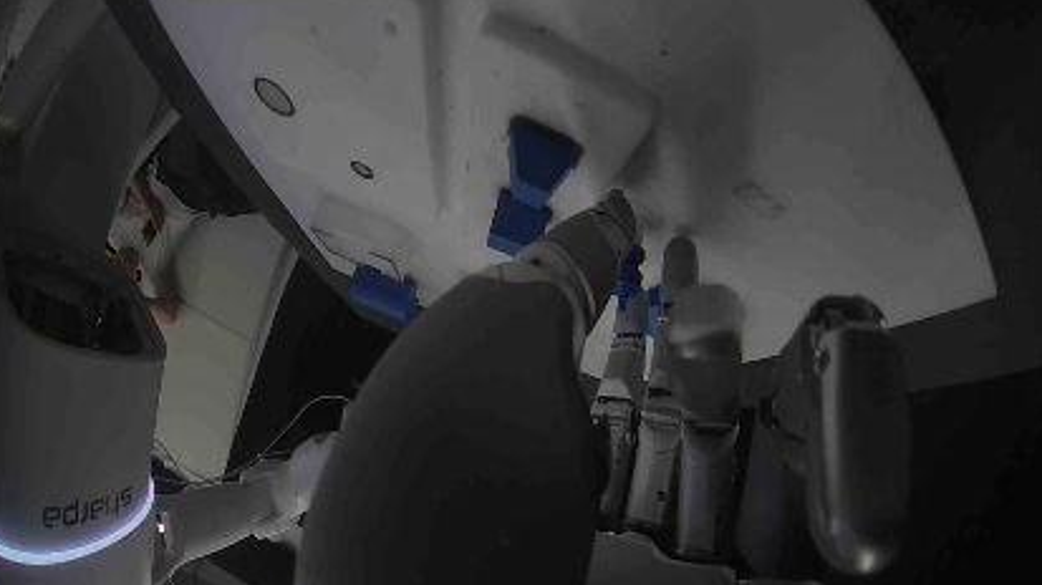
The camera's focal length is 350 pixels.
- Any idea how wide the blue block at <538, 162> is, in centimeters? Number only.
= 1.8
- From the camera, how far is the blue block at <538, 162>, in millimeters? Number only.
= 99
